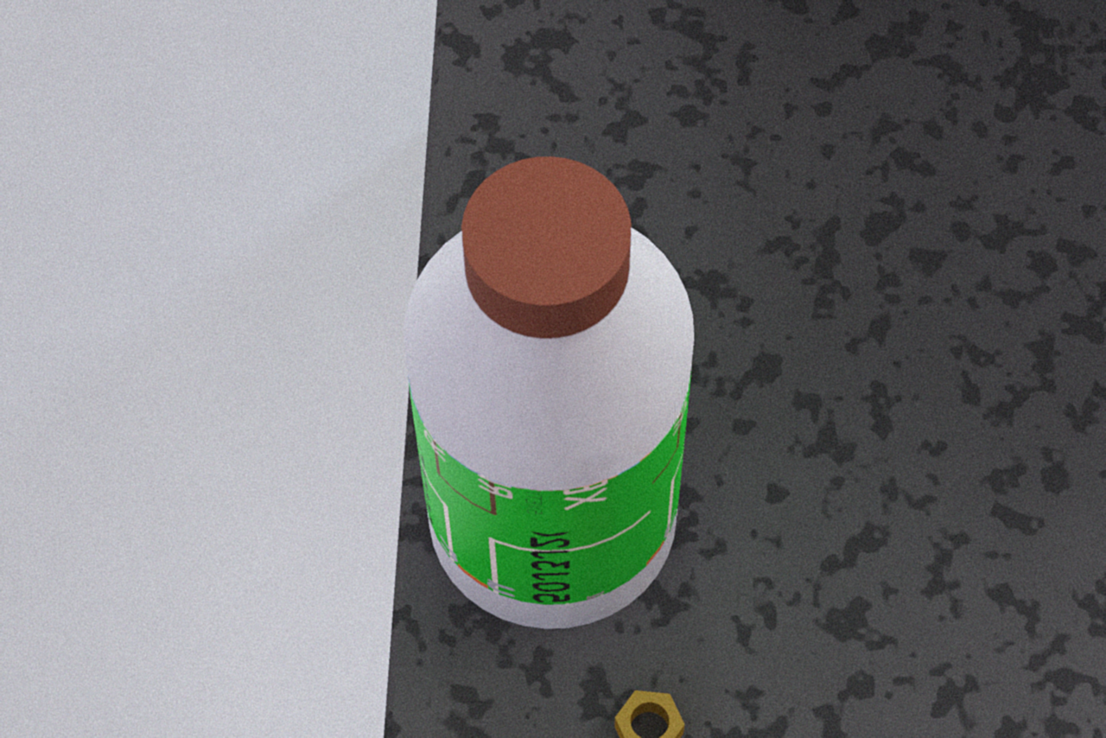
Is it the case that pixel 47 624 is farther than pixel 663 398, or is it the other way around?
pixel 47 624

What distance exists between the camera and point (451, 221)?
1.895ft

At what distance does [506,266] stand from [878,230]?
173 mm

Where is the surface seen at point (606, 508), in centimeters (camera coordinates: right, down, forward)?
(1.0, 2.7, 47.7)

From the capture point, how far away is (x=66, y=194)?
1.521m

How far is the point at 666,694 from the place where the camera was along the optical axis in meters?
0.518

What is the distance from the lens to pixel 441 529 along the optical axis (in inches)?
20.26

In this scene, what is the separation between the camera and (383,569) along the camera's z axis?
55.46 inches

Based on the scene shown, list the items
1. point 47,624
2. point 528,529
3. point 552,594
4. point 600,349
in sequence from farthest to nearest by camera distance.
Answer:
1. point 47,624
2. point 552,594
3. point 528,529
4. point 600,349

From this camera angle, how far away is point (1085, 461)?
1.801ft

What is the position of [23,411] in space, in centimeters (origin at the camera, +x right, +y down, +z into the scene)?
(-31.6, 2.6, 145.5)

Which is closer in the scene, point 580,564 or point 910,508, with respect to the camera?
point 580,564

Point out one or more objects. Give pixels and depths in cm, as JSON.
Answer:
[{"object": "bottle", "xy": [549, 397], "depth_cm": 44.4}]

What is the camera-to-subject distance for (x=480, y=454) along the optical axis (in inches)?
17.95

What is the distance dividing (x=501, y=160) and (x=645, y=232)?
3.9 centimetres

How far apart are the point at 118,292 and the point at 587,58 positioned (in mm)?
934

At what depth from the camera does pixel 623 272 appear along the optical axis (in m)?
0.430

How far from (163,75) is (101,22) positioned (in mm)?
60
